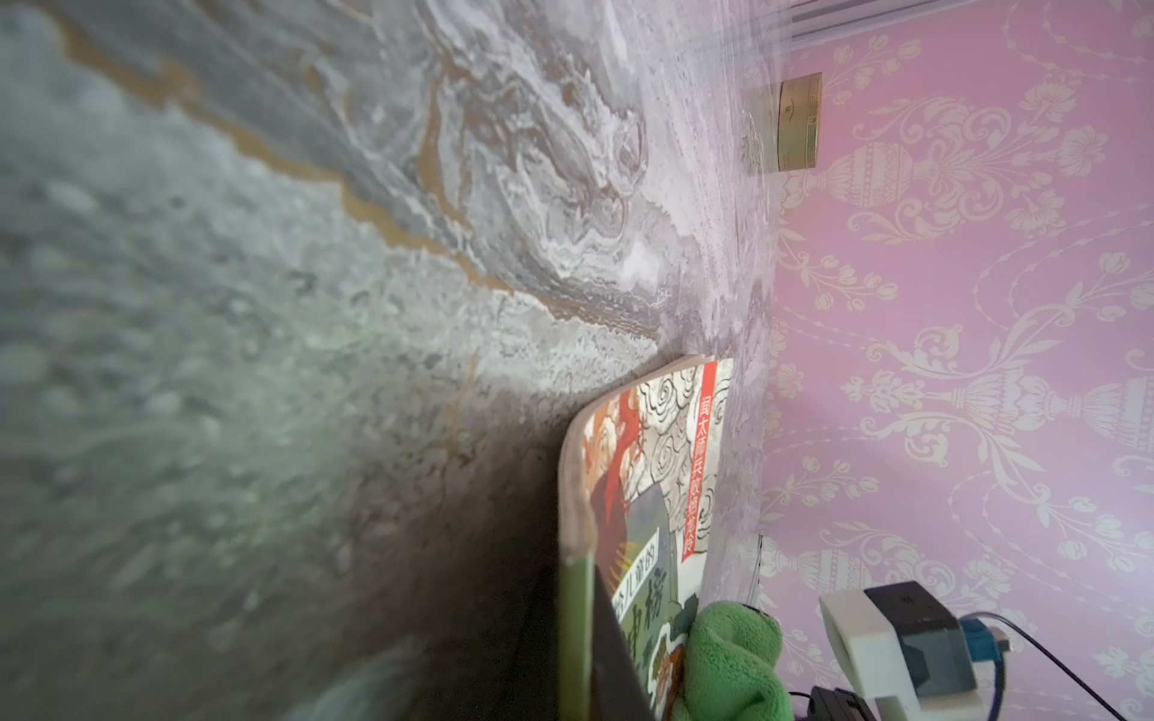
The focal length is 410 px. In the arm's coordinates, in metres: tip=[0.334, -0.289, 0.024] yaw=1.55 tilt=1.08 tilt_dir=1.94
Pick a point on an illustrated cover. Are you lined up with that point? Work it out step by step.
Illustrated cover: at (643, 441)
Going straight down, the gripper lands at: (540, 570)
Error right in the image ≈ 0.061 m
Error up in the image ≈ 0.013 m
Image right, in the arm's axes = (cos(yaw), sin(yaw)) = (cos(1.55), sin(1.55)) = (0.021, 1.000)
Image up, in the arm's axes = (-sin(yaw), cos(yaw)) = (-1.000, 0.021)
Move = error right × image right + error up × image up = 0.061 × (0.021, 1.000) + 0.013 × (-1.000, 0.021) = (-0.012, 0.061) m
New position = tip + move = (0.334, -0.289) + (-0.012, 0.061) = (0.322, -0.228) m
Length of the move = √((-0.012)² + 0.061²) = 0.062 m
Lined up (within 0.02 m)? 0.062 ≥ 0.02, so no
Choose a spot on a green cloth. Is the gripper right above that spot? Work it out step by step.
Green cloth: at (735, 689)
Going straight down, the gripper lands at: (540, 570)
Error right in the image ≈ 0.111 m
Error up in the image ≈ -0.112 m
Image right, in the arm's axes = (cos(yaw), sin(yaw)) = (cos(1.55), sin(1.55)) = (0.021, 1.000)
Image up, in the arm's axes = (-sin(yaw), cos(yaw)) = (-1.000, 0.021)
Move = error right × image right + error up × image up = 0.111 × (0.021, 1.000) + (-0.112) × (-1.000, 0.021) = (0.114, 0.109) m
New position = tip + move = (0.334, -0.289) + (0.114, 0.109) = (0.448, -0.180) m
Length of the move = √(0.114² + 0.109²) = 0.158 m
Lined up (within 0.02 m)? 0.158 ≥ 0.02, so no
